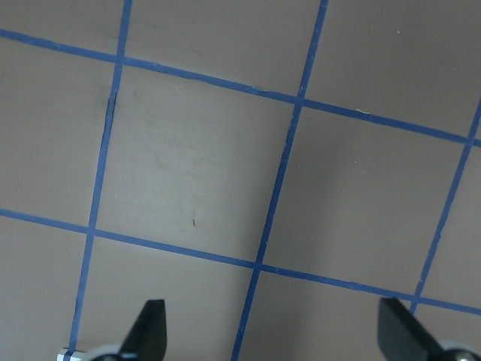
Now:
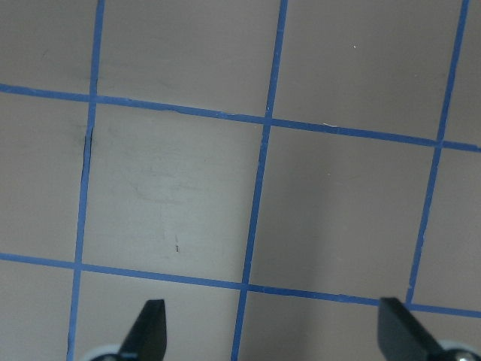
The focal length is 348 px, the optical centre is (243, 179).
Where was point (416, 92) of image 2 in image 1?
[454, 86]
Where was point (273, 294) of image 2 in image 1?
[286, 276]
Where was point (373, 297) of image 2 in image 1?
[384, 287]
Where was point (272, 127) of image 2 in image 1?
[303, 108]
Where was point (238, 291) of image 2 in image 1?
[251, 270]
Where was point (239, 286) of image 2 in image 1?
[252, 265]
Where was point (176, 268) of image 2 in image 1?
[191, 242]
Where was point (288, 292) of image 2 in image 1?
[301, 275]
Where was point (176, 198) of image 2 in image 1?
[198, 172]
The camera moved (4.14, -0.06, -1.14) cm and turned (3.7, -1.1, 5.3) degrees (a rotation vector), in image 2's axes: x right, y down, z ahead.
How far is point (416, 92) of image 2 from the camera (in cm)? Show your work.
Match in image 1: (454, 86)
Lens distortion: small
With the camera's turn undone = (454, 86) rotated by (-3.7, 1.1, -5.3) degrees = (451, 90)
Disparity in x = 451 − 416 = 35 px
Pixels from centre = 451 − 243 = 208 px
Depth = (focal length × move right − pixels from centre × move ahead) ÷ disparity = (348 × 4.14 − 208 × (-1.14)) ÷ 35 = (1440.72 − (-237.12)) ÷ 35 = 1677.84 ÷ 35 = 47.9 cm
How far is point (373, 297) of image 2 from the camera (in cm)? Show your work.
Match in image 1: (384, 287)
Lens distortion: small
With the camera's turn undone = (384, 287) rotated by (-3.7, 1.1, -5.3) degrees = (406, 299)
Disparity in x = 406 − 373 = 33 px
Pixels from centre = 406 − 243 = 163 px
Depth = (focal length × move right − pixels from centre × move ahead) ÷ disparity = (348 × 4.14 − 163 × (-1.14)) ÷ 33 = (1440.72 − (-185.82)) ÷ 33 = 1626.54 ÷ 33 = 49.3 cm
